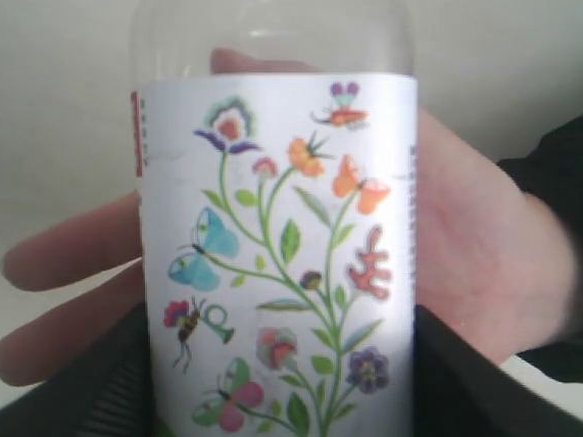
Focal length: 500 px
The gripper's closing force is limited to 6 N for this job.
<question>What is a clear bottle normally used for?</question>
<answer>It is normally used for holding liquids.</answer>
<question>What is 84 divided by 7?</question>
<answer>84 divided by 7 is 12.</answer>
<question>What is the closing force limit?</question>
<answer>The closing force limit is 6 N.</answer>
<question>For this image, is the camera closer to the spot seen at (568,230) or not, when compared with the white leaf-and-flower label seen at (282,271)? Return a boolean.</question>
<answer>false</answer>
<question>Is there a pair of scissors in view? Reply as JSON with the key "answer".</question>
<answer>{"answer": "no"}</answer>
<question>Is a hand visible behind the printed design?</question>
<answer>Yes, a hand is visible behind it.</answer>
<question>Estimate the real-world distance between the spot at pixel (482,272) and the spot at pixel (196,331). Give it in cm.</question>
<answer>9.7 cm</answer>
